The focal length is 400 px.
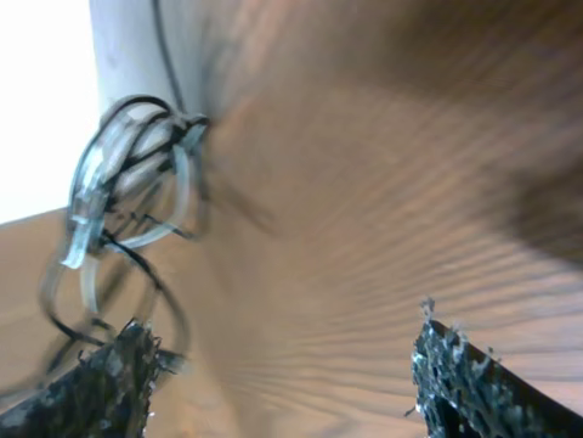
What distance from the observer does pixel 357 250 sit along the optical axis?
0.572ft

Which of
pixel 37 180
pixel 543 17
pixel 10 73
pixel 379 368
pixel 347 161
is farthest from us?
pixel 37 180

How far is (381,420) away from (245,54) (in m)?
0.20

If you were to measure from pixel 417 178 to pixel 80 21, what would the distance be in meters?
0.56

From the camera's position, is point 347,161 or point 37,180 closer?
point 347,161

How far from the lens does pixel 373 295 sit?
0.572 feet

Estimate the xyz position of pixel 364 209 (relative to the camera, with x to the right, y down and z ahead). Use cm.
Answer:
(3.0, -0.4, 16.2)

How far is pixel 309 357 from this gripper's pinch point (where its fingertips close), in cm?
16.3

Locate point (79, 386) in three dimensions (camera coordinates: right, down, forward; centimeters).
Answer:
(-3.7, 2.9, 6.7)

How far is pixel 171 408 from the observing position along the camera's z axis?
35.43 inches

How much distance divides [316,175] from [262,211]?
6.5 centimetres

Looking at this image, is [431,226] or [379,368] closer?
[431,226]

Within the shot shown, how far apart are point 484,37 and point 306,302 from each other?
16.2 centimetres

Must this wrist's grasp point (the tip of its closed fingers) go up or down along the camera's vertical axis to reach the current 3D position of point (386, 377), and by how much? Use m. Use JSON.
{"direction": "down", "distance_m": 0.039}

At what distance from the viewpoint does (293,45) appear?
170 mm

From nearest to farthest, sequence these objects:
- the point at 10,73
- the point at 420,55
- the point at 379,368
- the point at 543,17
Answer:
1. the point at 543,17
2. the point at 420,55
3. the point at 379,368
4. the point at 10,73

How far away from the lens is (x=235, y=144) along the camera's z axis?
247 mm

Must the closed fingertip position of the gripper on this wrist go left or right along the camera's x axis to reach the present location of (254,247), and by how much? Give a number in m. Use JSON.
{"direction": "left", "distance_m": 0.021}

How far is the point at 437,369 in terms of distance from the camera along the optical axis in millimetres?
77

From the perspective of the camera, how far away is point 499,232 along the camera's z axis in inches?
4.56

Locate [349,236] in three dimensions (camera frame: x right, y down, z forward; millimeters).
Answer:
(25, 8, 176)

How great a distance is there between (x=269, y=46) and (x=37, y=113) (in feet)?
2.05

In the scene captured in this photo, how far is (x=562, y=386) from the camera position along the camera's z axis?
114mm

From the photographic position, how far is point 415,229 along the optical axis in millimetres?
143

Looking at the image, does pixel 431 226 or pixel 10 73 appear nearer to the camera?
pixel 431 226

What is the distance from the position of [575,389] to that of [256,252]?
18.9cm

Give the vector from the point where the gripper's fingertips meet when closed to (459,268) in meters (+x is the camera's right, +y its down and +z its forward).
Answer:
(0.059, -0.018, 0.037)
